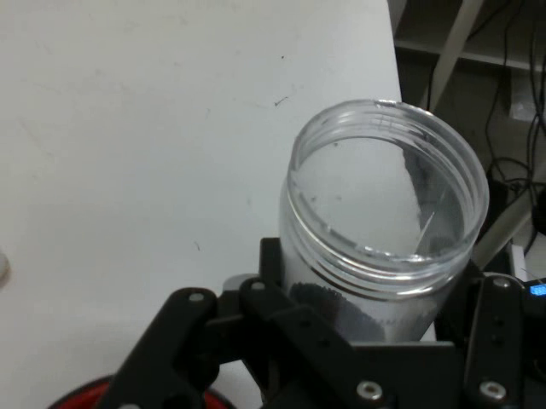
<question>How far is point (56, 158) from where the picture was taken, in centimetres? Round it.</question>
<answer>about 49 cm</answer>
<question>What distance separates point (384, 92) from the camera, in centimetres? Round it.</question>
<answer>about 60 cm</answer>
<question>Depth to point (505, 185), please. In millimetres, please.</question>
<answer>about 1201 mm</answer>
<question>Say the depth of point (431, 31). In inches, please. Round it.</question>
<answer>about 49 in</answer>
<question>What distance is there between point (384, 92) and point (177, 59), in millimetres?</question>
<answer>about 241 mm</answer>
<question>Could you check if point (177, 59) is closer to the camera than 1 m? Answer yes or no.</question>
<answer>yes</answer>
